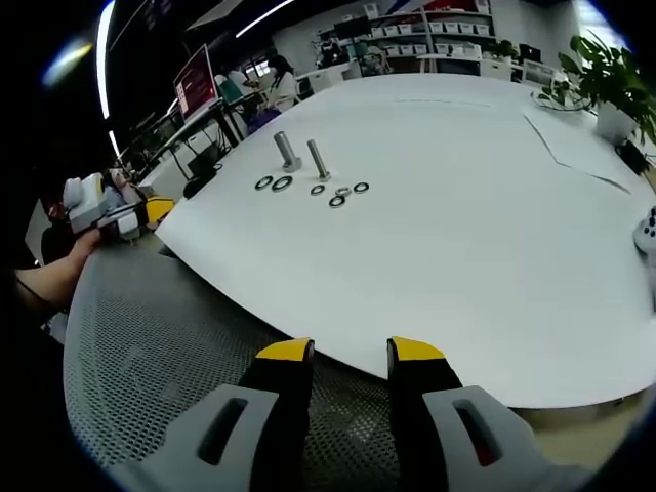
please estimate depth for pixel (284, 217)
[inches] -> Estimated at 10.3 inches.
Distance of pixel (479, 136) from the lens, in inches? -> I'd say 10.6 inches.
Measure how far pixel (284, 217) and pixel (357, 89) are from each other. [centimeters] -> Around 71.8 centimeters.
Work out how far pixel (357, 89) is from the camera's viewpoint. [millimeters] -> It's 684 millimeters away.
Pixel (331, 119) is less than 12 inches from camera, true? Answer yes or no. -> no
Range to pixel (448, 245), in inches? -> That's 6.8 inches.
